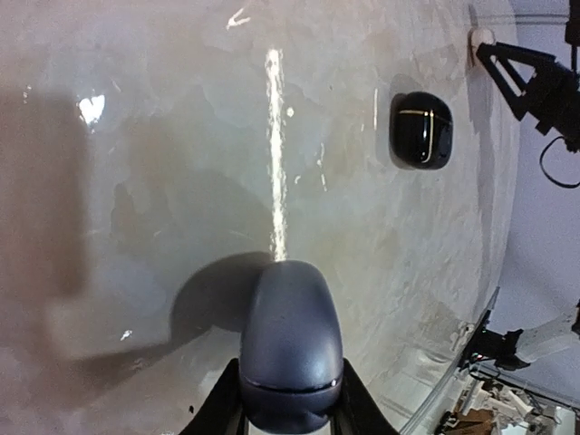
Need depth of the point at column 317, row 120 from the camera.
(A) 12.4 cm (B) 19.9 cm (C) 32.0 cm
A

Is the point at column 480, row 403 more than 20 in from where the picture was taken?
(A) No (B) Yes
B

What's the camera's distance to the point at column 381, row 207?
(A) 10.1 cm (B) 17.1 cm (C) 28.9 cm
B

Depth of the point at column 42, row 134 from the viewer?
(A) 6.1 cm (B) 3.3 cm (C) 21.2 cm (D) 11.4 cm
A

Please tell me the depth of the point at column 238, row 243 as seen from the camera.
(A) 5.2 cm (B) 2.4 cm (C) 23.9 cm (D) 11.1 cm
D

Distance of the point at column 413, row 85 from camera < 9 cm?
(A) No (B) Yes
A

